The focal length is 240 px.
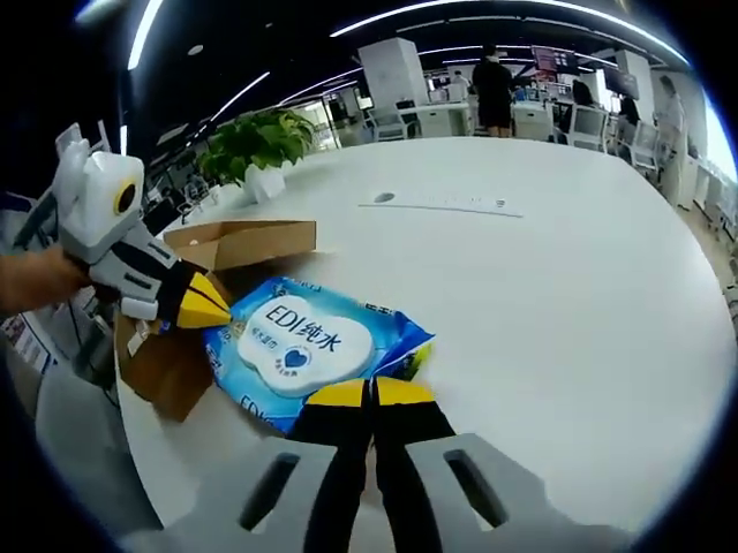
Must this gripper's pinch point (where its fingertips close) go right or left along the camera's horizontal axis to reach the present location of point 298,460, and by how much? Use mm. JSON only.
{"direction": "left", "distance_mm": 32}

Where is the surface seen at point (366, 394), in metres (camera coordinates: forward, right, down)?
(0.095, -0.002, 0.053)

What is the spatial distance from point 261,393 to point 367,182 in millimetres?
508

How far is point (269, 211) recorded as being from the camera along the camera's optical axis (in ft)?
1.92

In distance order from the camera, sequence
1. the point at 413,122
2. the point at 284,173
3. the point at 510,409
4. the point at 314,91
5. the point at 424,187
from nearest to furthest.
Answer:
the point at 510,409, the point at 424,187, the point at 284,173, the point at 413,122, the point at 314,91

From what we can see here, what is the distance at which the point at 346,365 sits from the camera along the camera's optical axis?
0.441ft

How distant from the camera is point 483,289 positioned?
0.22 meters

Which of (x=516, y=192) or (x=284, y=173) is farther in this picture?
(x=284, y=173)

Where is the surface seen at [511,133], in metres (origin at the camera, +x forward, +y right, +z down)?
(1.982, 1.526, -1.507)

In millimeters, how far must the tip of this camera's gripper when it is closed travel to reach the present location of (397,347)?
14

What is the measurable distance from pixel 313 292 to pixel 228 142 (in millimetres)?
587

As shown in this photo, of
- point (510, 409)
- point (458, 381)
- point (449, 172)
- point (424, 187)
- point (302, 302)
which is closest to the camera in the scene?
point (510, 409)

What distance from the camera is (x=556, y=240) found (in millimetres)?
237

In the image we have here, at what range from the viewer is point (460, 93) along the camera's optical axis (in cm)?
381.9

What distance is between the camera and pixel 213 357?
157 millimetres

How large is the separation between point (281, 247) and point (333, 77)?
637.9 centimetres

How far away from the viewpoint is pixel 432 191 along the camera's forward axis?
0.41 metres

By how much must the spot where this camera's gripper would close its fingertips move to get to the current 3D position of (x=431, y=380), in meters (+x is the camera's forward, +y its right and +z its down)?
(0.037, 0.035, 0.026)

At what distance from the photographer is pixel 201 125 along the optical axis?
168.43 inches

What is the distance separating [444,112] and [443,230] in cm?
285.8

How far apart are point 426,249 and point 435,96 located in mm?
5606

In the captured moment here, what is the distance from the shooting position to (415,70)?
3918 mm

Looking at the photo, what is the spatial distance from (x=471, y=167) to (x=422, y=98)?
17.466 ft

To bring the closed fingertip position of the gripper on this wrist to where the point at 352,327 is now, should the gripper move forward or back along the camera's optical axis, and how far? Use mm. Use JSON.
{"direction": "forward", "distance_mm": 31}

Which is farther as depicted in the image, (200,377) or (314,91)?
(314,91)

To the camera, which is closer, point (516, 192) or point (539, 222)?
point (539, 222)

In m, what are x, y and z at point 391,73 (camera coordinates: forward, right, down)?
(3.884, 0.457, -4.255)
